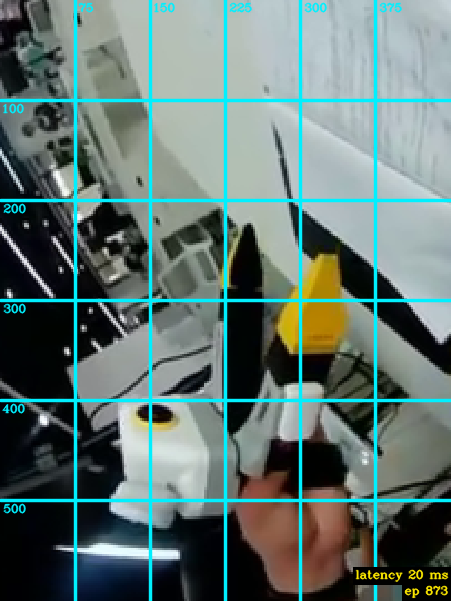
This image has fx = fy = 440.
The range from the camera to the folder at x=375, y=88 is twenty-nine centimetres.
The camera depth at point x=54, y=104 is five hundred eight centimetres.
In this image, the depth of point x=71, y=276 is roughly five hundred seventy-two centimetres.
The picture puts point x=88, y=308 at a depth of five hundred seventy-one centimetres.
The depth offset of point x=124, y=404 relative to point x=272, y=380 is five centimetres.
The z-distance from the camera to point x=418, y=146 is twenty-nine centimetres.
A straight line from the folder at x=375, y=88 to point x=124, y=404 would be twenty-nine centimetres long.
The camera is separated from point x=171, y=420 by twenty-six centimetres.
